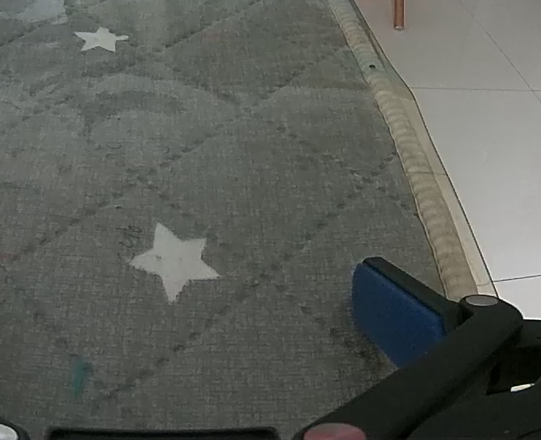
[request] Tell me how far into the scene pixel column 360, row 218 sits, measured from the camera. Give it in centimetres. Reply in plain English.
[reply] Maybe 19.0 centimeters.
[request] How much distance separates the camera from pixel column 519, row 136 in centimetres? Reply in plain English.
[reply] Somewhere near 143.1 centimeters.
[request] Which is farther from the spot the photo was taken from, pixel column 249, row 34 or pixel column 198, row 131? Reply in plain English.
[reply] The farther one is pixel column 249, row 34.
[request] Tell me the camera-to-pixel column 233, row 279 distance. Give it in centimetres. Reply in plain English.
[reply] 16.8 centimeters.
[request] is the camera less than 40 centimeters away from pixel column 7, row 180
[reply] Yes.
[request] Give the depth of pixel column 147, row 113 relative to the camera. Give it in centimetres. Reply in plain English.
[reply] Somewhere near 21.4 centimeters.
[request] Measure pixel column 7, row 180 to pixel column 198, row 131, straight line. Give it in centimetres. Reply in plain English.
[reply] 7.0 centimeters or so.
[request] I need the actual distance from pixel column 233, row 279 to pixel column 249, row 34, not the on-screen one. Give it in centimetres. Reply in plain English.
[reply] Close to 13.9 centimeters.
